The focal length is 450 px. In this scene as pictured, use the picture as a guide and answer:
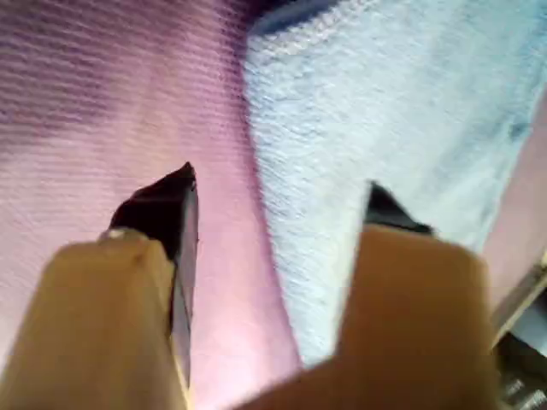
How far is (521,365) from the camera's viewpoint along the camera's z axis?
2.739 ft
